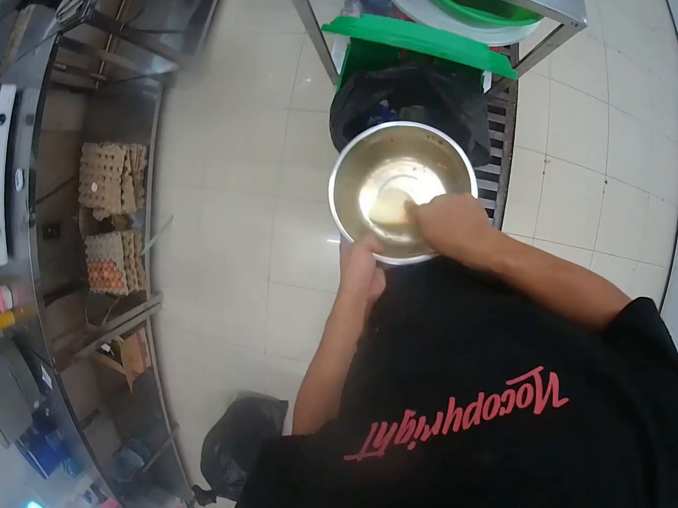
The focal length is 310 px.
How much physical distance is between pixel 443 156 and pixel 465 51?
201 millimetres

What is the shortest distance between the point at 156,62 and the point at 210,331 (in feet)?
4.772

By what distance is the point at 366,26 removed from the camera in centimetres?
45.6

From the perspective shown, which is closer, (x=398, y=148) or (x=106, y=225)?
(x=398, y=148)

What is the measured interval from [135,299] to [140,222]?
411 millimetres

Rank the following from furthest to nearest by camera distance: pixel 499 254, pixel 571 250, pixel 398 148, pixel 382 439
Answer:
pixel 571 250
pixel 398 148
pixel 499 254
pixel 382 439

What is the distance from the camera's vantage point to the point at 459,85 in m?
0.698

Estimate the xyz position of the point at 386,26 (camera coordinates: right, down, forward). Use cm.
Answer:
(7.9, -40.7, 44.6)

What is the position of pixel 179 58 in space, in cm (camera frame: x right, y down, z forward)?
(-81.0, -95.8, 118.1)

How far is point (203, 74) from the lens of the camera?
124.6cm

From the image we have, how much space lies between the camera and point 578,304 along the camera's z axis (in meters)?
0.258

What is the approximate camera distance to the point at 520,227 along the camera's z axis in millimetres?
1256

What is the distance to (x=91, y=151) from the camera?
1.081 meters

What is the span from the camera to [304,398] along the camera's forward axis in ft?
1.347

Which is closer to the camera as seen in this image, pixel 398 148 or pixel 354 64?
pixel 398 148

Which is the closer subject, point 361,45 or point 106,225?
point 361,45

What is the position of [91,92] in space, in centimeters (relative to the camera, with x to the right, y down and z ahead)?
(-162.8, -101.4, 133.5)

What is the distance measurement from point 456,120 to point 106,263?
1.595 meters

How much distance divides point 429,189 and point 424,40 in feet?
0.907

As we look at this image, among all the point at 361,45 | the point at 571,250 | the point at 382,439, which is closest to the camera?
the point at 382,439

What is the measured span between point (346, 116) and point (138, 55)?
121.1 cm

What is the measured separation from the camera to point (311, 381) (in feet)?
1.363

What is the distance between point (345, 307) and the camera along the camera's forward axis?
0.446 m
